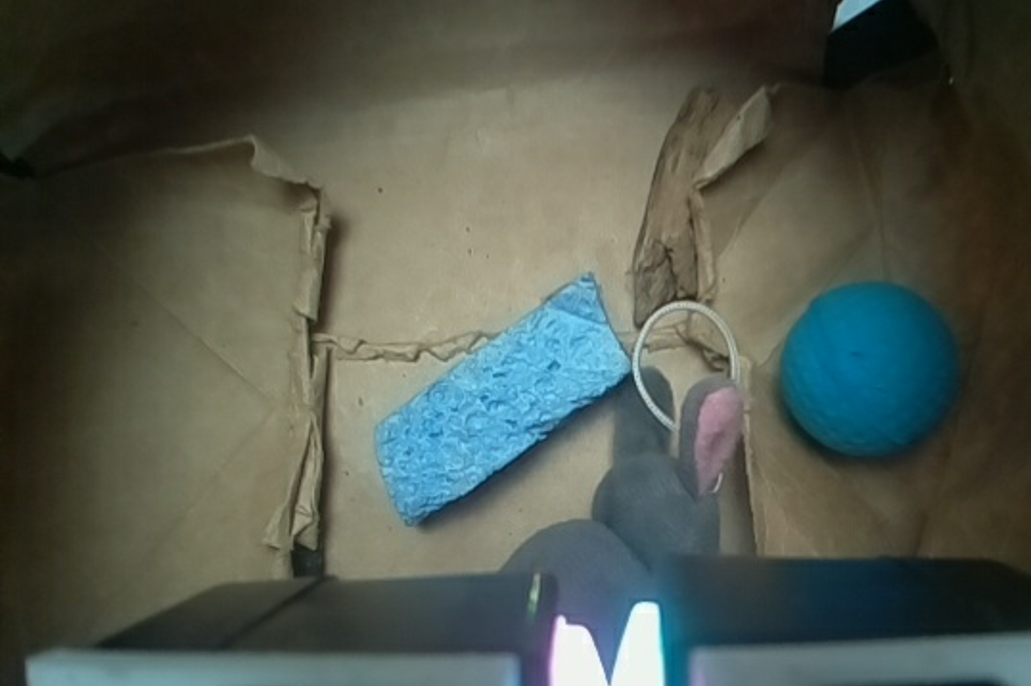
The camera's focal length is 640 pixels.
The Euclidean distance from the light-blue sponge at (503, 420) to the teal ball at (869, 365) measures 3.4 in.
The camera sees the light-blue sponge at a depth of 6.0 in.
The width across the teal ball works out to 1.6 in.
The distance from the camera to the teal ball is 5.5 in.
